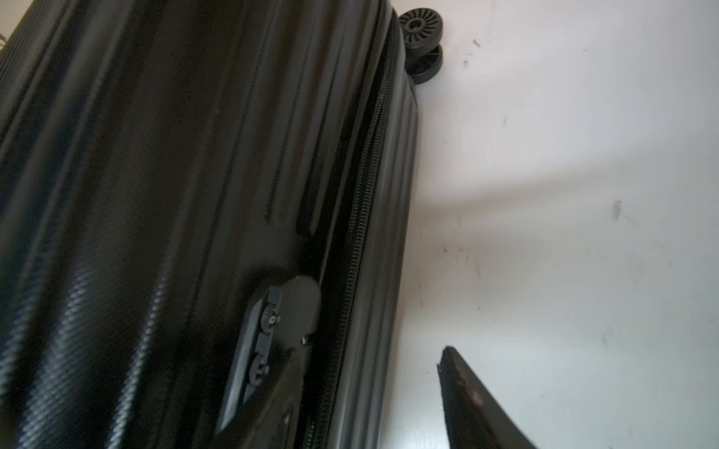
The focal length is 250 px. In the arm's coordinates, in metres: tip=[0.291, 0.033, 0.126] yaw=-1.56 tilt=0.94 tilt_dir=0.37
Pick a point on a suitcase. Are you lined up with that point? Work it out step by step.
Suitcase: at (155, 195)
Going straight down, the gripper lands at: (431, 350)
Offset right in the image ≈ -0.034 m
Offset up in the image ≈ 0.044 m
Image right, in the arm's axes = (cos(yaw), sin(yaw)) = (cos(-1.56), sin(-1.56)) = (0.011, -1.000)
Image up, in the arm's axes = (-sin(yaw), cos(yaw)) = (1.000, 0.011)
Move = offset right × image right + offset up × image up = -0.034 × (0.011, -1.000) + 0.044 × (1.000, 0.011) = (0.044, 0.034) m
New position = tip + move = (0.291, 0.033) + (0.044, 0.034) = (0.335, 0.067) m
Length of the move = √(0.044² + 0.034²) = 0.056 m
Lined up (within 0.02 m)? 0.056 ≥ 0.02, so no
